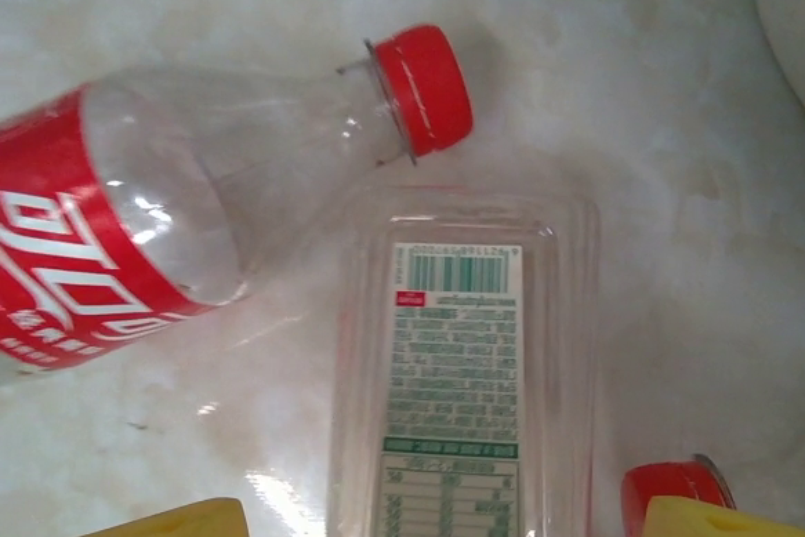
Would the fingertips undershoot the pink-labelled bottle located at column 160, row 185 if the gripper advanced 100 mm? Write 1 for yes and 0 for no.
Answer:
0
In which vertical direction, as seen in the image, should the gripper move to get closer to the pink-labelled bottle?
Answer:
up
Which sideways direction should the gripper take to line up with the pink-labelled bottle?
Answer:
left
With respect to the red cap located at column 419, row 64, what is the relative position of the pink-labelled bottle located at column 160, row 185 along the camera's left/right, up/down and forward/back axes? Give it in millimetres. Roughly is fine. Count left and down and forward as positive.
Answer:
58, 31, -7
